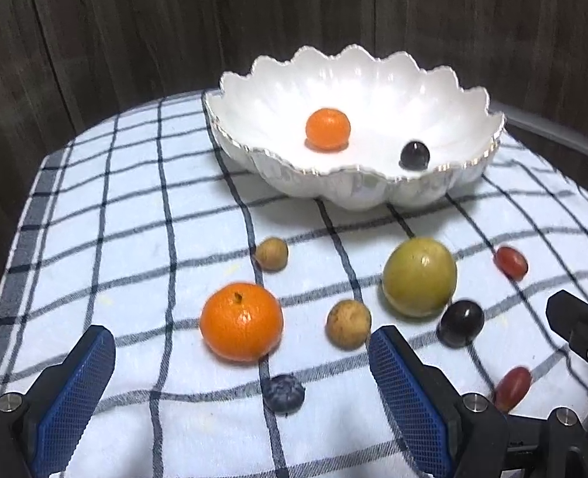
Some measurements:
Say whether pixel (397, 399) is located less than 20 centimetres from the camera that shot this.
Yep.
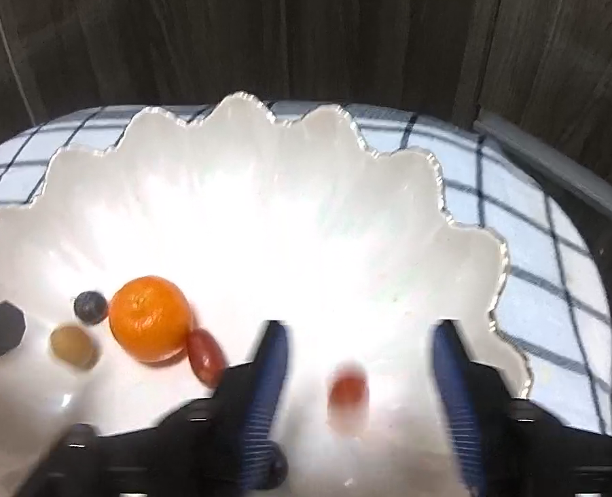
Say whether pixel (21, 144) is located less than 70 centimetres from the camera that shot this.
Yep.
